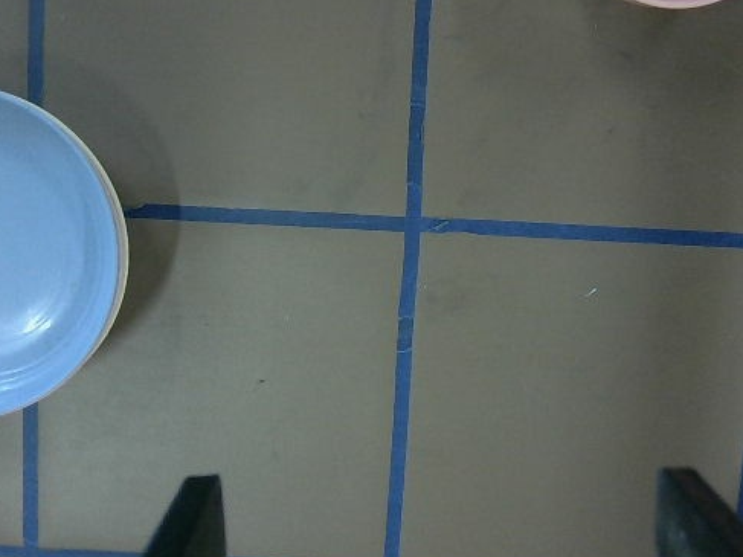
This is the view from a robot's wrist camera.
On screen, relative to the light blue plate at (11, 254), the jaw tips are lower.
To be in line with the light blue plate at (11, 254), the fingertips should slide 25 centimeters to the left.
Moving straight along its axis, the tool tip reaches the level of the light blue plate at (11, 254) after 30 centimeters.
